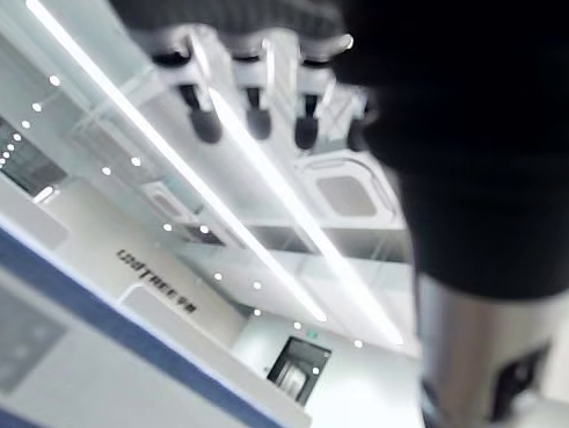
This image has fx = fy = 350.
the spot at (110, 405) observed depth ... 9.7 centimeters
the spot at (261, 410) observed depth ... 12.5 centimeters
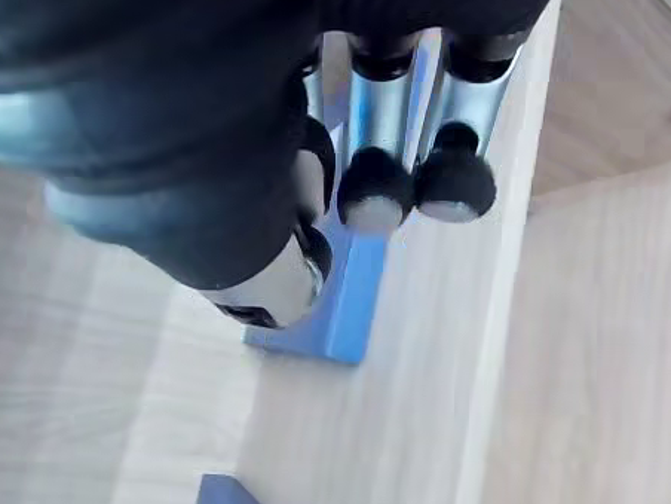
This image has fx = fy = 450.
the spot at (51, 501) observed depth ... 45.4 centimeters
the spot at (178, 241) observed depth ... 6.8 centimeters
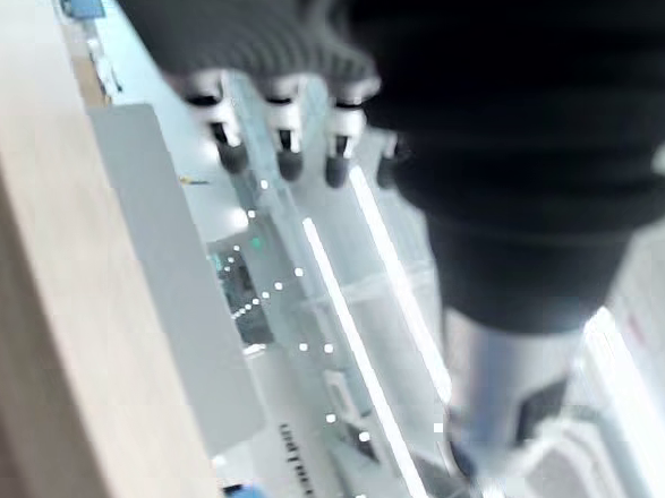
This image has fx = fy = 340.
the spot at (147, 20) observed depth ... 6.1 centimeters
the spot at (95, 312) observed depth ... 10.2 centimeters
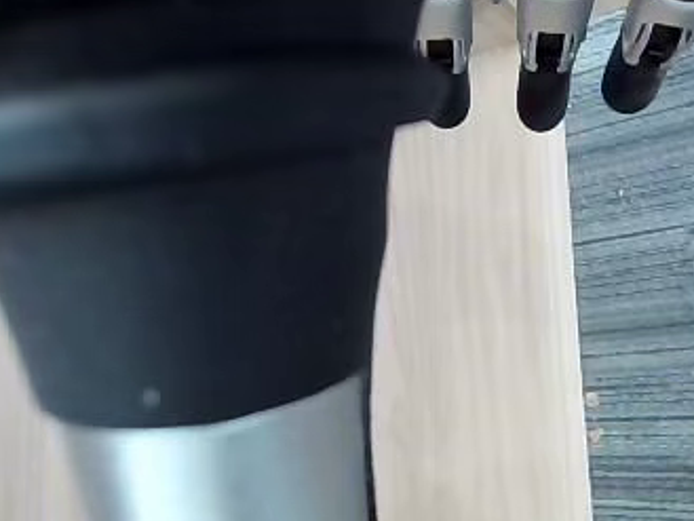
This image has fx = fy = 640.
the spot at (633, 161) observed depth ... 62.2 centimeters
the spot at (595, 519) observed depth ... 59.2 centimeters
